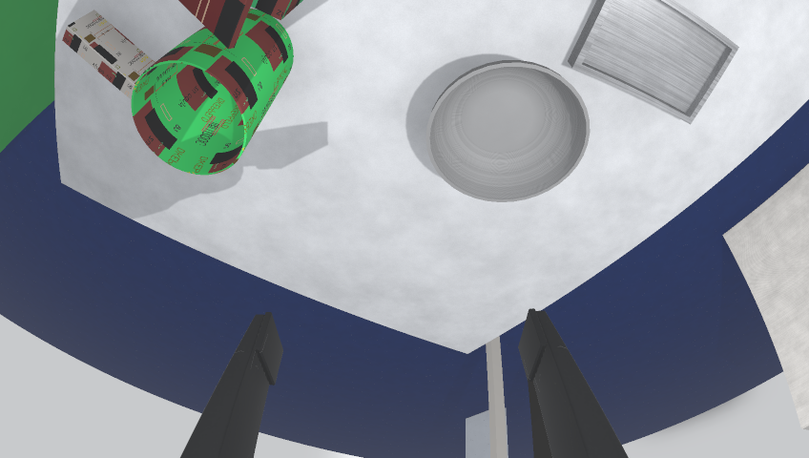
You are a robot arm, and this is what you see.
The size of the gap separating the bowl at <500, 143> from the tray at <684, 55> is 1.5 cm.
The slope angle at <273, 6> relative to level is 0 degrees.
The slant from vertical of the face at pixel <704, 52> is 90 degrees.
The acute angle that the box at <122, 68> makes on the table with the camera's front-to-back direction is 43 degrees.
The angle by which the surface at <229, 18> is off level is 29 degrees.
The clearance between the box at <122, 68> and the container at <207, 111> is 4.3 cm.
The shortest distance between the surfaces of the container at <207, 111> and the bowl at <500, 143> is 11.2 cm.
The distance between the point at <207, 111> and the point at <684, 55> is 38.7 cm.
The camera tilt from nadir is 46 degrees.
